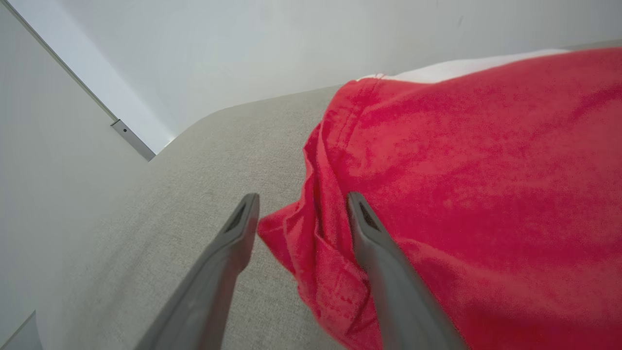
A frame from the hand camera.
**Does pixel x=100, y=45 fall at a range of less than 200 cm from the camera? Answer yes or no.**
yes

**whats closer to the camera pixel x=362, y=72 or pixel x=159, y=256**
pixel x=159, y=256

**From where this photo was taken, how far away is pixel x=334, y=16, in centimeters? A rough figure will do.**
46

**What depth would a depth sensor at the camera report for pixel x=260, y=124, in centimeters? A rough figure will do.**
37

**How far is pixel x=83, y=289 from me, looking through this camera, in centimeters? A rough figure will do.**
28

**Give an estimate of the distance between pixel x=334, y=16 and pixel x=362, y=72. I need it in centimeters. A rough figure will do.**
12

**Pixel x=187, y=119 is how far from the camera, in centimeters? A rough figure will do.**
90

